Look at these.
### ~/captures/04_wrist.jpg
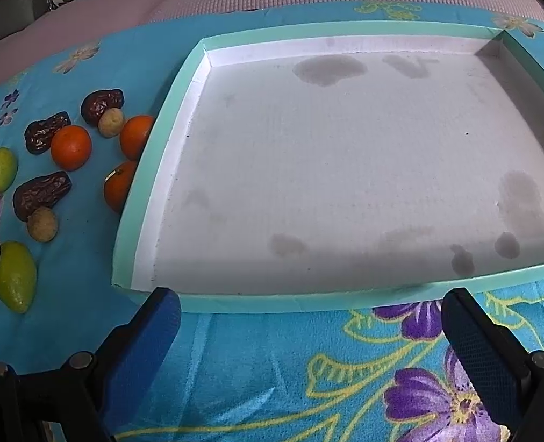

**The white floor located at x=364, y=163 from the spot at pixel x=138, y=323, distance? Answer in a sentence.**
Measured in 3D, the distance from the white floor located at x=364, y=163 to the spot at pixel x=138, y=323 is 150 millimetres.

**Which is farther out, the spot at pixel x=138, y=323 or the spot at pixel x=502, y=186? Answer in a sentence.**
Ranking the spot at pixel x=138, y=323 and the spot at pixel x=502, y=186 by depth, the farther comes out as the spot at pixel x=502, y=186.

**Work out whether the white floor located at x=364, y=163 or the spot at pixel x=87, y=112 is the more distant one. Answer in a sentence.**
Between the white floor located at x=364, y=163 and the spot at pixel x=87, y=112, the object deeper in the scene is the spot at pixel x=87, y=112.

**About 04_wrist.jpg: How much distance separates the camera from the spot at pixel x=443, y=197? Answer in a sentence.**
Along the camera's viewing axis, the spot at pixel x=443, y=197 is 164 millimetres out.

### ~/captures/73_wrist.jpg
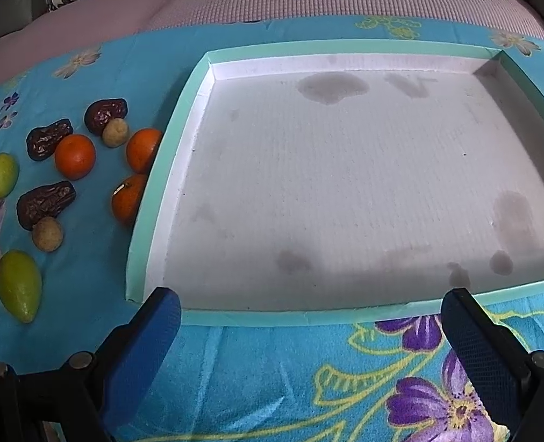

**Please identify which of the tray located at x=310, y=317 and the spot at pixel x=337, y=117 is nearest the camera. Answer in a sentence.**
Of the tray located at x=310, y=317 and the spot at pixel x=337, y=117, the lower depth value goes to the tray located at x=310, y=317.

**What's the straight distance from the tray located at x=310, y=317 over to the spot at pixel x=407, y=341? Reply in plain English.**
Straight-line distance, the tray located at x=310, y=317 to the spot at pixel x=407, y=341: 52 millimetres.

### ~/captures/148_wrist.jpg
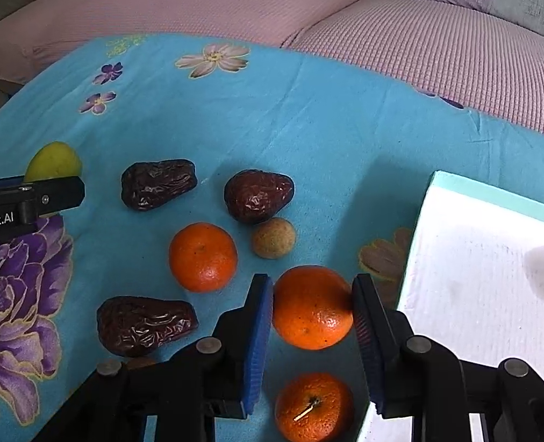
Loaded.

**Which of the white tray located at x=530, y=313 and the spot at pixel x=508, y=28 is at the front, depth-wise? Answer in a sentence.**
Of the two, the white tray located at x=530, y=313 and the spot at pixel x=508, y=28, the one nearest the camera is the white tray located at x=530, y=313.

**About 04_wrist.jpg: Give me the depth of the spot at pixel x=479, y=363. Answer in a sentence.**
From where the picture was taken, the spot at pixel x=479, y=363 is about 73 millimetres away.

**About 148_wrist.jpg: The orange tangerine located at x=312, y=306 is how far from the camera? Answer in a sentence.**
The camera sees the orange tangerine located at x=312, y=306 at a depth of 111 millimetres.

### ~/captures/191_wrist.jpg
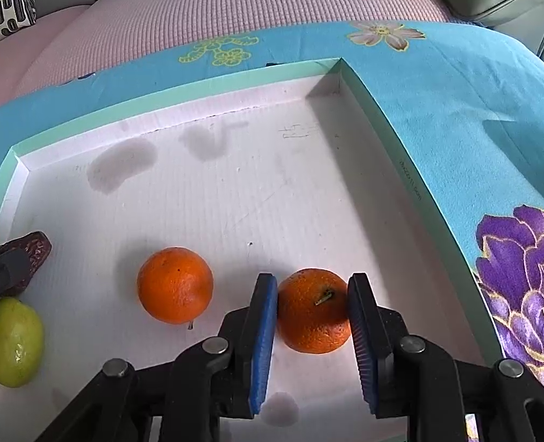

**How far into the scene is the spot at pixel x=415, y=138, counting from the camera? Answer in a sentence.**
The scene depth at the spot at pixel x=415, y=138 is 196 millimetres.

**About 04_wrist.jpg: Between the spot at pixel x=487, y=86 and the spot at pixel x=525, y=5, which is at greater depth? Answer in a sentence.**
Checking the spot at pixel x=487, y=86 against the spot at pixel x=525, y=5, the farther from the camera turns out to be the spot at pixel x=525, y=5.

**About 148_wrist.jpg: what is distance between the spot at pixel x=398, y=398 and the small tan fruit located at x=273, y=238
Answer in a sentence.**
The Euclidean distance from the spot at pixel x=398, y=398 to the small tan fruit located at x=273, y=238 measures 127 millimetres.

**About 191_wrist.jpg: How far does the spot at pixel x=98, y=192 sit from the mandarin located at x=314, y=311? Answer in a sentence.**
Between the mandarin located at x=314, y=311 and the spot at pixel x=98, y=192, the distance is 170 millimetres.

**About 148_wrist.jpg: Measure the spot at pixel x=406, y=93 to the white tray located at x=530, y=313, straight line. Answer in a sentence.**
The vector from the spot at pixel x=406, y=93 to the white tray located at x=530, y=313 has a length of 226 millimetres.

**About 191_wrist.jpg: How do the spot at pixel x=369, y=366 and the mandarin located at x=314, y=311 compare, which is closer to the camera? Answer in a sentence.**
Between the spot at pixel x=369, y=366 and the mandarin located at x=314, y=311, the one that comes first in depth is the spot at pixel x=369, y=366.

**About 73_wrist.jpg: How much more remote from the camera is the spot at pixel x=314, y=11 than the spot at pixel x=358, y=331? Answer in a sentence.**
Seen from the camera, the spot at pixel x=314, y=11 lies further off than the spot at pixel x=358, y=331 by about 230 millimetres.

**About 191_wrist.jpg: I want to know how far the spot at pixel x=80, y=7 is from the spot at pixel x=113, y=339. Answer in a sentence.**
The estimated distance from the spot at pixel x=113, y=339 to the spot at pixel x=80, y=7 is 947 millimetres.

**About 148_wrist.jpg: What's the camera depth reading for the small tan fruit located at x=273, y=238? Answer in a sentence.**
The estimated depth of the small tan fruit located at x=273, y=238 from the camera is 183 millimetres.

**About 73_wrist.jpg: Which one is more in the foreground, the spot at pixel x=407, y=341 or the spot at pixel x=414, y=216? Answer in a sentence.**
The spot at pixel x=407, y=341 and the spot at pixel x=414, y=216 differ in depth, and the closer of them is the spot at pixel x=407, y=341.

